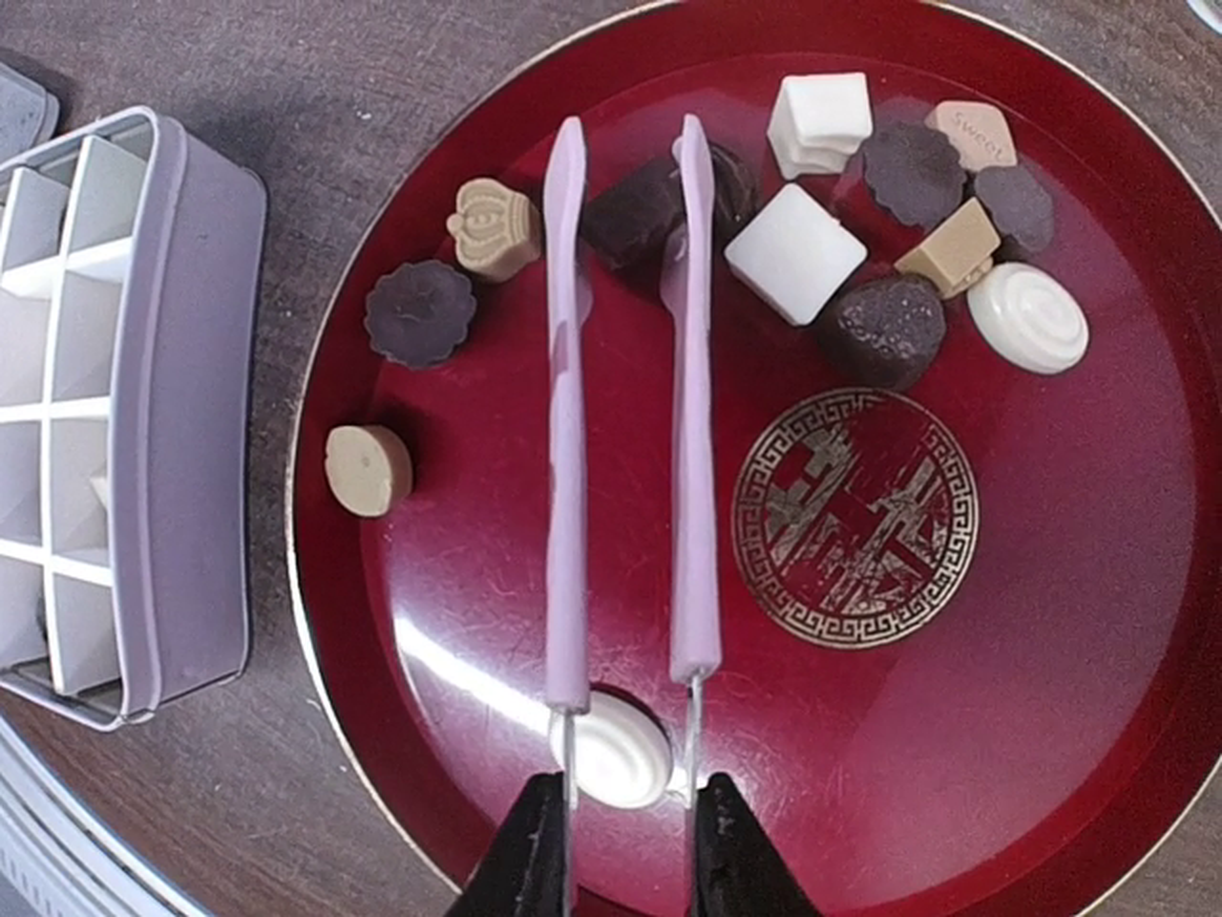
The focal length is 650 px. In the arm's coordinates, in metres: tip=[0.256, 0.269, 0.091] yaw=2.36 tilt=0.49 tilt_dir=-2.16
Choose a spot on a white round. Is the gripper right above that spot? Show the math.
White round: pixel (615, 751)
Going straight down, the gripper lands at: (659, 673)
Offset right in the picture ≈ -0.010 m
Offset up in the picture ≈ -0.018 m
Picture right, in the arm's axes = (cos(yaw), sin(yaw)) = (cos(2.36), sin(2.36)) = (-0.710, 0.704)
Picture up, in the arm's axes = (-sin(yaw), cos(yaw)) = (-0.704, -0.710)
Move = offset right * picture right + offset up * picture up = -0.010 * (-0.710, 0.704) + (-0.018) * (-0.704, -0.710) = (0.020, 0.006) m
Target = tip + move = (0.256, 0.269) + (0.020, 0.006) = (0.276, 0.275) m
Distance to move = sqrt(0.020^2 + 0.006^2) = 0.021 m
Lined up (within 0.02 m)? 0.021 >= 0.02, so no
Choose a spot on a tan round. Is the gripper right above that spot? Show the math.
Tan round: pixel (367, 469)
Going straight down, the gripper lands at: (659, 673)
Offset right in the picture ≈ -0.073 m
Offset up in the picture ≈ 0.057 m
Picture right, in the arm's axes = (cos(yaw), sin(yaw)) = (cos(2.36), sin(2.36)) = (-0.710, 0.704)
Picture up, in the arm's axes = (-sin(yaw), cos(yaw)) = (-0.704, -0.710)
Move = offset right * picture right + offset up * picture up = -0.073 * (-0.710, 0.704) + 0.057 * (-0.704, -0.710) = (0.012, -0.092) m
Target = tip + move = (0.256, 0.269) + (0.012, -0.092) = (0.268, 0.177) m
Distance to move = sqrt(0.012^2 + (-0.092)^2) = 0.093 m
Lined up (within 0.02 m)? 0.093 >= 0.02, so no
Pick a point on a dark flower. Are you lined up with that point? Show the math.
Dark flower: pixel (422, 312)
Going straight down, the gripper lands at: (659, 673)
Offset right in the picture ≈ -0.056 m
Offset up in the picture ≈ 0.096 m
Picture right, in the arm's axes = (cos(yaw), sin(yaw)) = (cos(2.36), sin(2.36)) = (-0.710, 0.704)
Picture up, in the arm's axes = (-sin(yaw), cos(yaw)) = (-0.704, -0.710)
Move = offset right * picture right + offset up * picture up = -0.056 * (-0.710, 0.704) + 0.096 * (-0.704, -0.710) = (-0.028, -0.108) m
Target = tip + move = (0.256, 0.269) + (-0.028, -0.108) = (0.228, 0.161) m
Distance to move = sqrt((-0.028)^2 + (-0.108)^2) = 0.112 m
Lined up (within 0.02 m)? 0.112 >= 0.02, so no
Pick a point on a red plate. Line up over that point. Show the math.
Red plate: pixel (1070, 633)
Going straight down, the gripper lands at: (659, 673)
Offset right in the picture ≈ 0.125 m
Offset up in the picture ≈ 0.002 m
Picture right, in the arm's axes = (cos(yaw), sin(yaw)) = (cos(2.36), sin(2.36)) = (-0.710, 0.704)
Picture up, in the arm's axes = (-sin(yaw), cos(yaw)) = (-0.704, -0.710)
Move = offset right * picture right + offset up * picture up = 0.125 * (-0.710, 0.704) + 0.002 * (-0.704, -0.710) = (-0.090, 0.087) m
Target = tip + move = (0.256, 0.269) + (-0.090, 0.087) = (0.166, 0.356) m
Distance to move = sqrt((-0.090)^2 + 0.087^2) = 0.125 m
Lined up before the move (within 0.02 m)? 0.125 >= 0.02, so no
